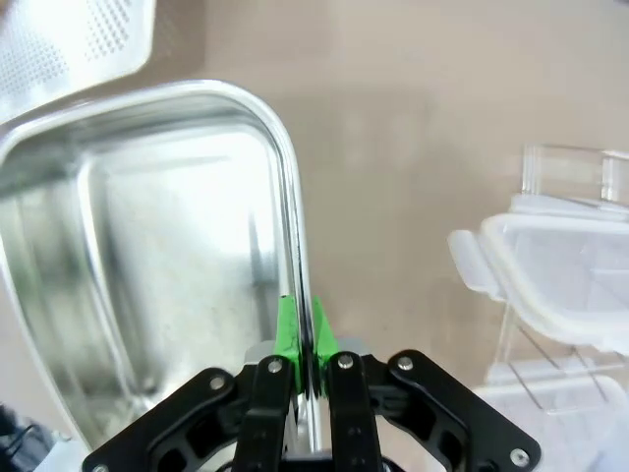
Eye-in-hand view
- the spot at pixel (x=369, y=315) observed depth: 29.5 cm
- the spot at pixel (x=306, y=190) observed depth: 28.3 cm
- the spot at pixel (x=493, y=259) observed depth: 18.5 cm
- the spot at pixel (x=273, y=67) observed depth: 26.7 cm
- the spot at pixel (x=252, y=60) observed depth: 26.9 cm
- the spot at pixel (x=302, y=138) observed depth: 27.5 cm
